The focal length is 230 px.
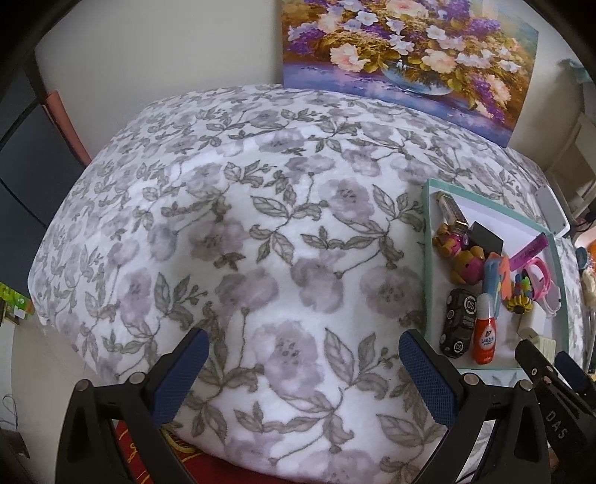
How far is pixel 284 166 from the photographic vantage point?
0.986 ft

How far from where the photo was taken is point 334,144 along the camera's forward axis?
316 millimetres

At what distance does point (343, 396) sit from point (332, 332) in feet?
0.20

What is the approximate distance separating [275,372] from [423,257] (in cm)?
19.8

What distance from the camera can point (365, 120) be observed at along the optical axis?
0.35m

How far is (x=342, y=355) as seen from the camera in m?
0.20

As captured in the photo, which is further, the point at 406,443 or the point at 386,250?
the point at 386,250

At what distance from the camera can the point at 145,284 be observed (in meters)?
0.23

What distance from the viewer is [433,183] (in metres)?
0.25

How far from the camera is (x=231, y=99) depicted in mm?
419

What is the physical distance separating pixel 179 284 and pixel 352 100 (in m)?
0.47

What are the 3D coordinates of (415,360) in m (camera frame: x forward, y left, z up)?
(0.091, -0.053, -0.046)

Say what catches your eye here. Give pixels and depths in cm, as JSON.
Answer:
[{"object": "red bottle", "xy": [484, 330], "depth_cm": 16.3}, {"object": "cloth", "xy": [224, 238], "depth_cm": 25.3}, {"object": "tray", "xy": [427, 261], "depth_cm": 21.6}]

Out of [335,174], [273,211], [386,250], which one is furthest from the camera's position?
[335,174]

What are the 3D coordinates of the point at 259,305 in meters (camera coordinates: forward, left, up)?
(0.218, 0.041, -0.042)

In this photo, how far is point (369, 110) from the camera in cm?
37.2

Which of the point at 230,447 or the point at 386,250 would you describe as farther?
the point at 386,250

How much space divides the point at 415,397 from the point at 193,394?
0.699 feet
